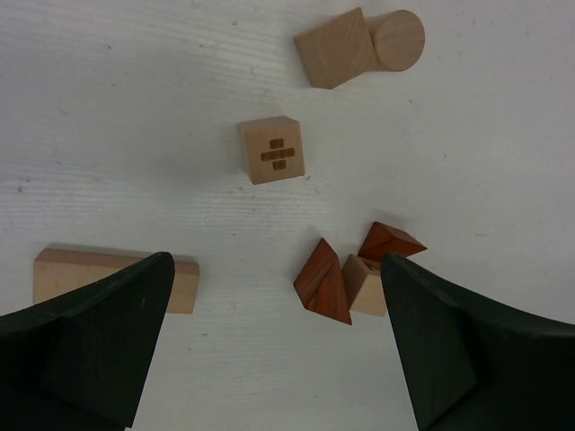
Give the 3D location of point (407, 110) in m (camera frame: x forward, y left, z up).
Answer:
(0.230, -0.075, 0.071)

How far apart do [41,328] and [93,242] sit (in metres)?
0.155

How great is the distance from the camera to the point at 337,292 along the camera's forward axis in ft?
0.761

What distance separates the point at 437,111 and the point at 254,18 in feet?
0.436

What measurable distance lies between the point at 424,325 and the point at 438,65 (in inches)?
7.33

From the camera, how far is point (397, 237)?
0.232 metres

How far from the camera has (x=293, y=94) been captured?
8.16 inches

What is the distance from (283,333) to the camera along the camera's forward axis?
27.3 centimetres

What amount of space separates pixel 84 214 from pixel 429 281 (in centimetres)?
18.9

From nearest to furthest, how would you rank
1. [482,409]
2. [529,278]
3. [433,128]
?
1. [482,409]
2. [433,128]
3. [529,278]

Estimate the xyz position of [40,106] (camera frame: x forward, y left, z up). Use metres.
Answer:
(0.176, 0.128, 0.057)

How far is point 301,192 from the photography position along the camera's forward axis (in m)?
0.232

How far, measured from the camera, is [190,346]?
25.5 centimetres

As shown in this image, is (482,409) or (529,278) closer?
(482,409)

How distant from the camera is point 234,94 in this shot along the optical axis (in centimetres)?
19.9

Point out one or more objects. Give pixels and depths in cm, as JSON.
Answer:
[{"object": "marked cube", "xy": [272, 150], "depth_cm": 18.6}, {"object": "bar", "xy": [184, 285], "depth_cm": 21.9}, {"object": "round block", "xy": [399, 39], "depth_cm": 18.2}, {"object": "reddish wedge", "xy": [323, 280], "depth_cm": 22.6}, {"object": "pale cube", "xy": [333, 60], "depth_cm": 17.7}]

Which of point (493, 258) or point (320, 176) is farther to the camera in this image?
point (493, 258)

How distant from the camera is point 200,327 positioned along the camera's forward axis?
0.251m
